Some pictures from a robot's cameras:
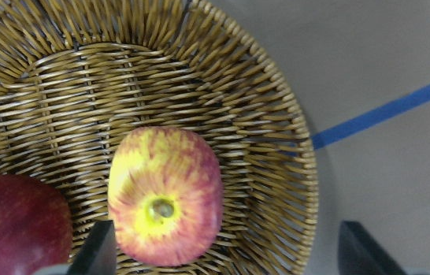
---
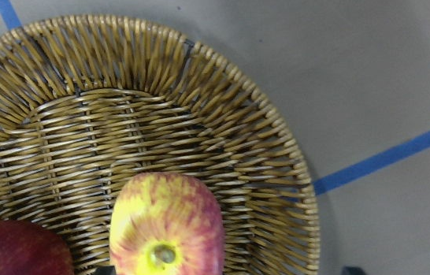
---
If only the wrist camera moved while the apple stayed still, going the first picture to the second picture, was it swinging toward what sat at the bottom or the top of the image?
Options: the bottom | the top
the top
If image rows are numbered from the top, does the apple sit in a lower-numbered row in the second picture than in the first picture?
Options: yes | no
no
